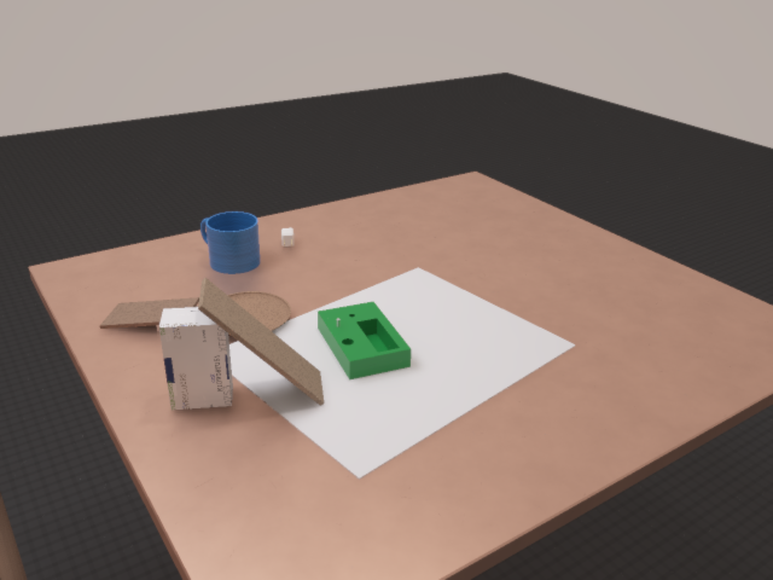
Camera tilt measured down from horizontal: 29 degrees
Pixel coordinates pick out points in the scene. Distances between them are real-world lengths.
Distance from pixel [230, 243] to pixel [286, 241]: 150 mm
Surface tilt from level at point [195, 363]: 90 degrees
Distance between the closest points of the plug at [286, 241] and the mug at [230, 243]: 54 mm
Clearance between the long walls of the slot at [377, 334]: 34 mm
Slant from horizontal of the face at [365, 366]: 90 degrees
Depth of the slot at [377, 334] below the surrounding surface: 28 mm
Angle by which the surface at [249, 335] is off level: 47 degrees
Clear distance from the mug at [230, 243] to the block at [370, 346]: 237 mm
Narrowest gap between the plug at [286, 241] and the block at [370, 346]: 287 mm
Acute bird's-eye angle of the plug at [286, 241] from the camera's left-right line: 82 degrees
